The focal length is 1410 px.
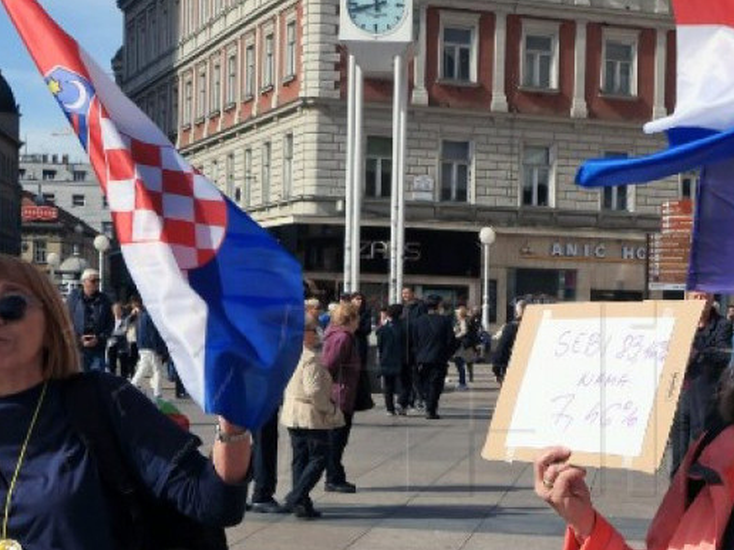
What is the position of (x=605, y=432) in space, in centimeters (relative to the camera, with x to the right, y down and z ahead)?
(47, 31, 274)

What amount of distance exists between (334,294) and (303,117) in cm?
624

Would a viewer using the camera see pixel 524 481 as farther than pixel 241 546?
Yes

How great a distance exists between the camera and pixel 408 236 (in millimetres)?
43276

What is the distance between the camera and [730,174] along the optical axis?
4.46m

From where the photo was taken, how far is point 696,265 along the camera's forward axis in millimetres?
4596

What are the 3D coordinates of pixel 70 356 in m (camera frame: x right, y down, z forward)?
(-0.66, 0.18, 3.27)

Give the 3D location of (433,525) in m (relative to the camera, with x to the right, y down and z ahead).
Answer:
(0.49, 1.85, 10.41)

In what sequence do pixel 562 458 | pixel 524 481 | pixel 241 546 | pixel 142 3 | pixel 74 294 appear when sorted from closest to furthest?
pixel 562 458, pixel 241 546, pixel 524 481, pixel 74 294, pixel 142 3

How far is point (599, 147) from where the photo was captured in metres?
44.7

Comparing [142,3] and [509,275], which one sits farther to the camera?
[142,3]

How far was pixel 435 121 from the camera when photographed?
144ft

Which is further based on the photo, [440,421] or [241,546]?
[440,421]

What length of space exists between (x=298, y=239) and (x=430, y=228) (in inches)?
158

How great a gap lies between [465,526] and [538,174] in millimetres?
34694

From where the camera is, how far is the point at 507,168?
44148 mm

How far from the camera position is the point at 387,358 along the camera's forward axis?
21066 millimetres

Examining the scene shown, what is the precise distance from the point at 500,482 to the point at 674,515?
1039 cm

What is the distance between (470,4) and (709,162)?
40.9m

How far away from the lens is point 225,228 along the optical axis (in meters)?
3.57

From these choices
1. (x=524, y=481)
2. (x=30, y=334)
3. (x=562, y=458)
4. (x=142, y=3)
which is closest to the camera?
(x=562, y=458)

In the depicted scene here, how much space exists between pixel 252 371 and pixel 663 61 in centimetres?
4314

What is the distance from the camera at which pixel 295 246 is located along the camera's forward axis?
42672mm
